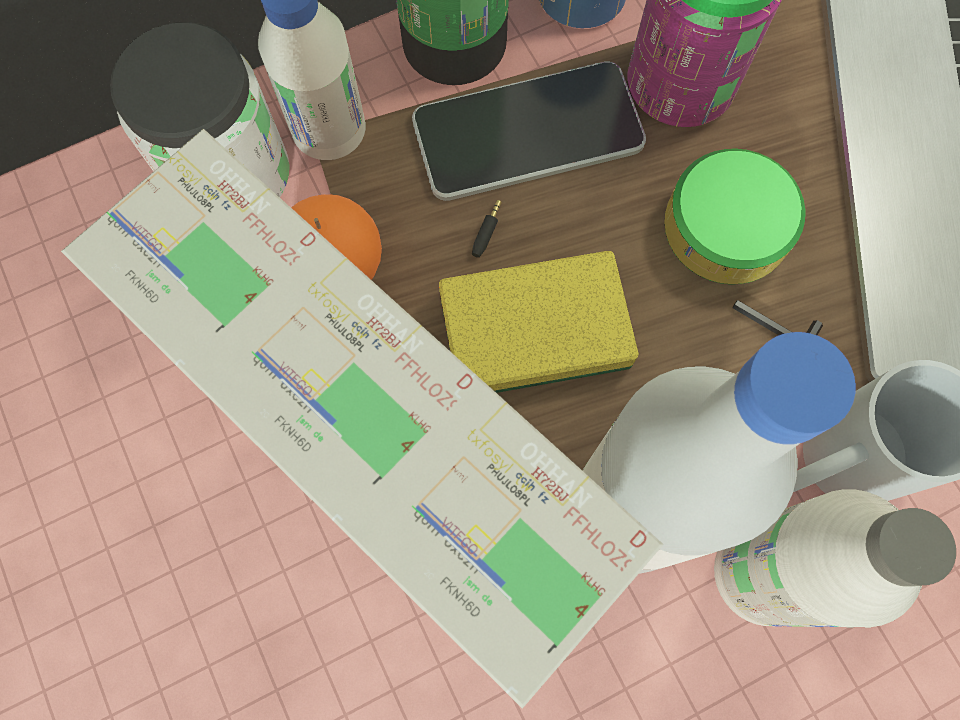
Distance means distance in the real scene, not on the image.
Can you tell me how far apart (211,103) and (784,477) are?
0.363m

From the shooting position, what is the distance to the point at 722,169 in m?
0.568

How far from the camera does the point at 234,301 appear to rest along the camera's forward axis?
0.258m

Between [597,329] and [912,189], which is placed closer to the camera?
[597,329]

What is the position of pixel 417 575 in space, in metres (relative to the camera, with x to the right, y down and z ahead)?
(-0.017, 0.058, 0.235)

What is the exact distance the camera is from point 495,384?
54.0 cm

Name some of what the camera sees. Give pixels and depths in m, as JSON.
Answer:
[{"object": "plug", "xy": [485, 232], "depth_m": 0.584}, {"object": "phone", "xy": [527, 130], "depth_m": 0.607}]

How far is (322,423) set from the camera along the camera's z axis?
9.73 inches

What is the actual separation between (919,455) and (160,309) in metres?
0.454

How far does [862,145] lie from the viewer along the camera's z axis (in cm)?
59.9

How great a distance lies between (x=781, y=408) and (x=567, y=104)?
0.411m

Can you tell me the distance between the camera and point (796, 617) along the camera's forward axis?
0.434 metres

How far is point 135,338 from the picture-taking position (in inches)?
22.60

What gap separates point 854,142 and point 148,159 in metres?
0.460

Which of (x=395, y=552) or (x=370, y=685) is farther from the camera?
(x=370, y=685)

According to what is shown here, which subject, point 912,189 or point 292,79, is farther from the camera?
point 912,189

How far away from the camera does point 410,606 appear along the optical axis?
526 millimetres

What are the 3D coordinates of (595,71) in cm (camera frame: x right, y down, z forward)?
(8.2, -20.4, 62.0)
